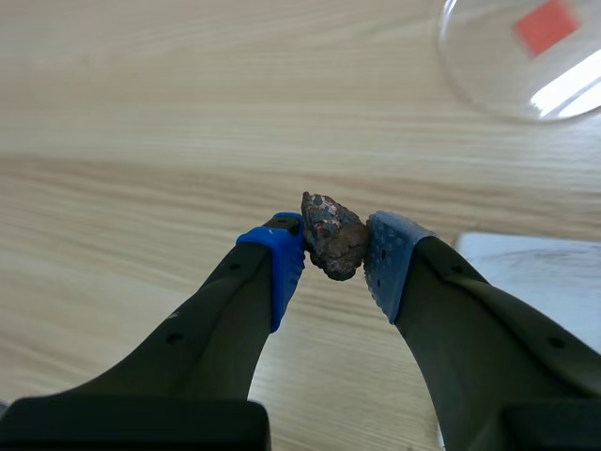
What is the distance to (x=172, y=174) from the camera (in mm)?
243

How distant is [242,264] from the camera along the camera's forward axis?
0.103m

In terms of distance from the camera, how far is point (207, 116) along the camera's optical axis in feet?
0.769

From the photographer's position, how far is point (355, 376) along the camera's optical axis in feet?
0.627

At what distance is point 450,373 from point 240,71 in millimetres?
204

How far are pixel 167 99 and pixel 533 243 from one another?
230mm

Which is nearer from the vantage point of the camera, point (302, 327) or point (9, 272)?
point (302, 327)

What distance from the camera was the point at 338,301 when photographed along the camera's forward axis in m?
0.196

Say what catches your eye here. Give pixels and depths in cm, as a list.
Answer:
- white streak plate (539, 272): 15.1 cm
- small brownish mineral (333, 234): 12.7 cm

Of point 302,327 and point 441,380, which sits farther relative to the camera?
point 302,327

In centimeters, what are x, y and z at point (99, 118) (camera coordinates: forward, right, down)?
(27.1, -15.1, -8.4)

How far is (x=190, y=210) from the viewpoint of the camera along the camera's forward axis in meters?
0.235

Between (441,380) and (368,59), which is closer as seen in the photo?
(441,380)

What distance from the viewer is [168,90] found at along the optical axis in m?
0.247

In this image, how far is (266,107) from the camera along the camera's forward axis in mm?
219

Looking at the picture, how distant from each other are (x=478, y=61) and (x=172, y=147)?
18.6 cm

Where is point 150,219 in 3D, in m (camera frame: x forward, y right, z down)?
(0.248, -0.103, -0.009)

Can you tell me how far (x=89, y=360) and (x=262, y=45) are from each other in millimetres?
245
